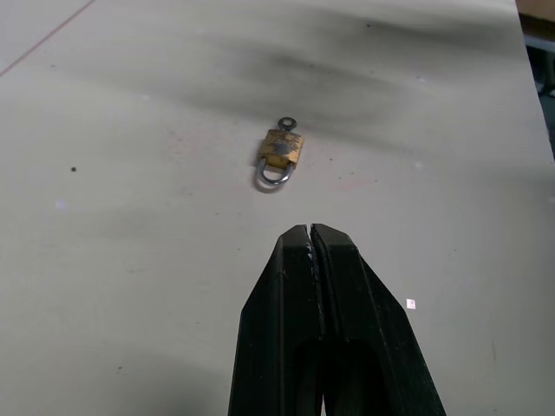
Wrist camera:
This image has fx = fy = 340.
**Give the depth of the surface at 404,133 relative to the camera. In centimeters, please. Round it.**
23 centimeters

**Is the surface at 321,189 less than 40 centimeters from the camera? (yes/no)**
yes

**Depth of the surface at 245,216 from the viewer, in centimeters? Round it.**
18 centimeters

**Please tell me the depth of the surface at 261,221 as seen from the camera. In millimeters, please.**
183 millimeters

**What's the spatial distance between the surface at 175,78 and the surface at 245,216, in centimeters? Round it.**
13 centimeters

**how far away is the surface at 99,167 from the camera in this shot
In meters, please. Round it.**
0.19 meters

